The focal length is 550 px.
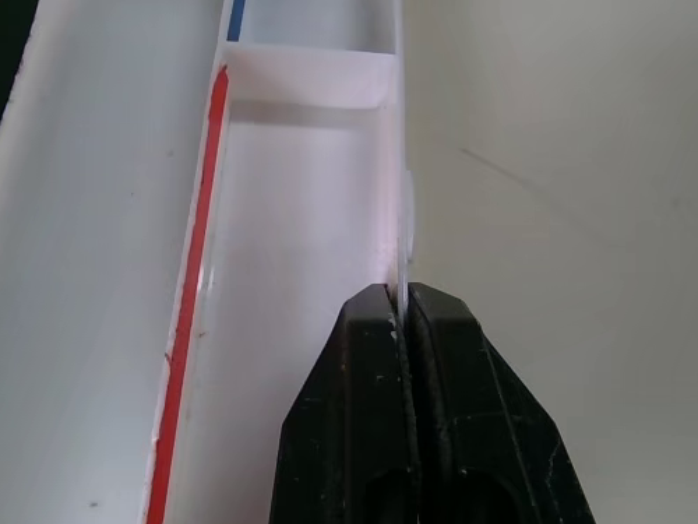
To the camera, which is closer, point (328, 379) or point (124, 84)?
point (328, 379)

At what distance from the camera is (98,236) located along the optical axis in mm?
108

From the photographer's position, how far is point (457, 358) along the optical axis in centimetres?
7.2

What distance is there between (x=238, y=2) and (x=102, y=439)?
0.320 feet

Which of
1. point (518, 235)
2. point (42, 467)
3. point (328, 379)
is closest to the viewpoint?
point (328, 379)

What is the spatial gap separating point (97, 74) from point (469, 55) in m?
0.087

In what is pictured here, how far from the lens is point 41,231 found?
4.22 inches

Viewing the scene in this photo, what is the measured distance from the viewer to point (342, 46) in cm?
13.1

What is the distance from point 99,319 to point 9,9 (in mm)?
74

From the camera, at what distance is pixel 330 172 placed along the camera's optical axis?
4.61 inches

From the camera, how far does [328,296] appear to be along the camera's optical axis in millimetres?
106

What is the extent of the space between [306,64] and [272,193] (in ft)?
0.102

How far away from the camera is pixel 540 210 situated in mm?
120

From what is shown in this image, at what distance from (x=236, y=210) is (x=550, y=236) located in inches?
2.60

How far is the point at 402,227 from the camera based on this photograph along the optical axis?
0.363ft

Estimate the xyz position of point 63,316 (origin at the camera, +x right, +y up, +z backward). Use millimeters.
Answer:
(-53, -10, -101)

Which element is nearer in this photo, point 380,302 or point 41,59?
point 380,302

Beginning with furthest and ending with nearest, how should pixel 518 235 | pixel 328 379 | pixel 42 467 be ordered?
pixel 518 235 > pixel 42 467 > pixel 328 379

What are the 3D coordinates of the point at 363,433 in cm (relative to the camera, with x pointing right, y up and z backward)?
(0.2, -2.0, -6.3)

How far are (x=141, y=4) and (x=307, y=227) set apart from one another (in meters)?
0.070

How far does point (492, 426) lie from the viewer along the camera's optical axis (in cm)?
6.4

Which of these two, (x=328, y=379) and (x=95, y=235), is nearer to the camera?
(x=328, y=379)

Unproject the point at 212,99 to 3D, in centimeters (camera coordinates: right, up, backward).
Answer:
(-3.0, 3.5, -12.0)
